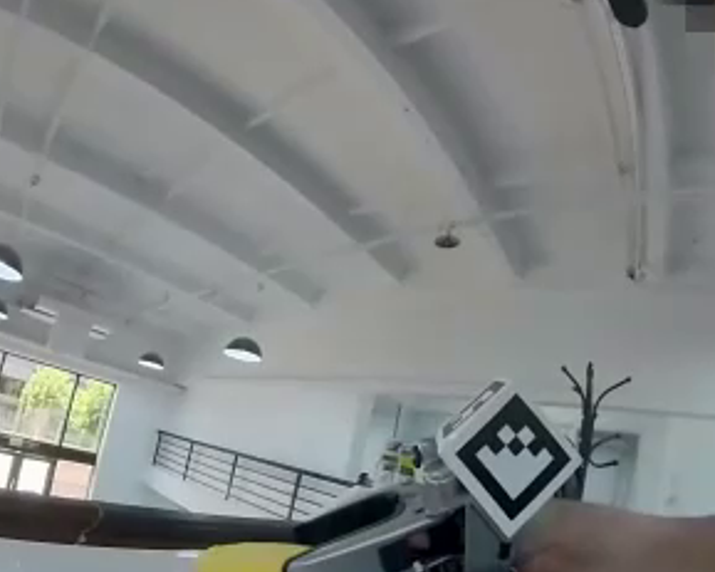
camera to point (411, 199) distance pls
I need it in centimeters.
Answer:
Depth: 401.4 centimeters.
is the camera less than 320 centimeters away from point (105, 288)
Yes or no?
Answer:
No.
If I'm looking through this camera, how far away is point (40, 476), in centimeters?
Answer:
Roughly 439.4 centimeters.
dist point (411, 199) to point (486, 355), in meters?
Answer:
Roughly 1.901 meters in a straight line.
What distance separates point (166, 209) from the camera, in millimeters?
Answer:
About 4074 millimeters from the camera.
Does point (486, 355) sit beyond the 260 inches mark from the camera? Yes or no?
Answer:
No.
